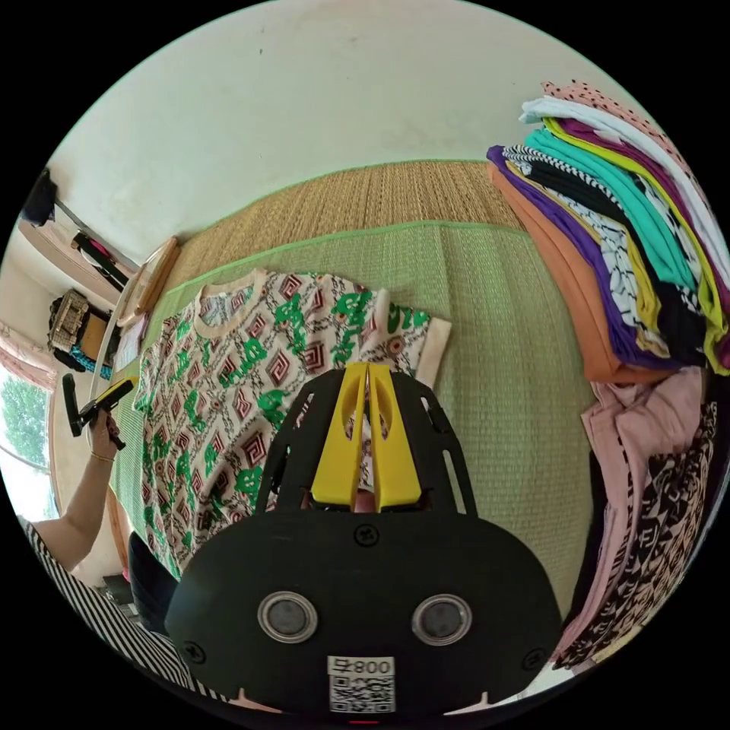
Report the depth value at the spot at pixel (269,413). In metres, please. 0.276 m
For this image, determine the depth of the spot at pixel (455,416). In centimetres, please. 21.7 cm
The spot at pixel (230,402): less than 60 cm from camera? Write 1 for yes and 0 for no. 1
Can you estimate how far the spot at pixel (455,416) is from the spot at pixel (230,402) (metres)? 0.330 m
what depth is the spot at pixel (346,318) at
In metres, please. 0.291 m
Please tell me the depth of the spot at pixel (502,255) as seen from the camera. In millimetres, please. 255 mm
